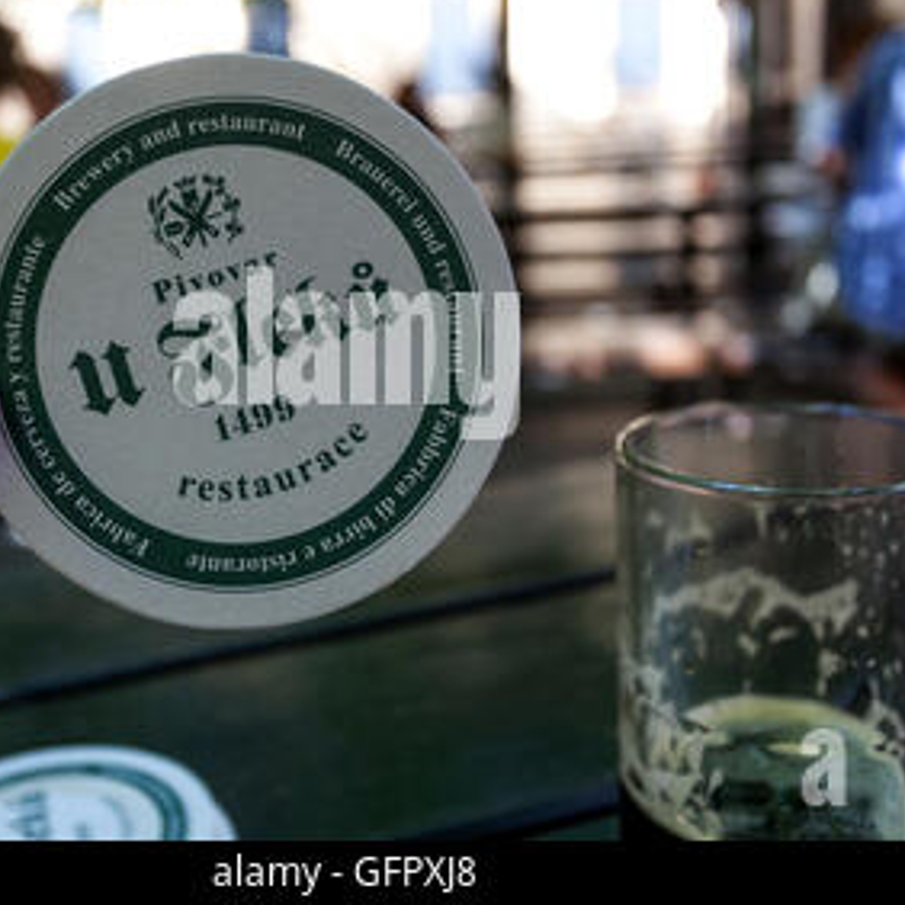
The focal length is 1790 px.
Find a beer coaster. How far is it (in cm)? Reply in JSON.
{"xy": [235, 338], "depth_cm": 35.5}
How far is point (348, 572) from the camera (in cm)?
36.5
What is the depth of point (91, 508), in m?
0.363
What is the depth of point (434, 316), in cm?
35.9
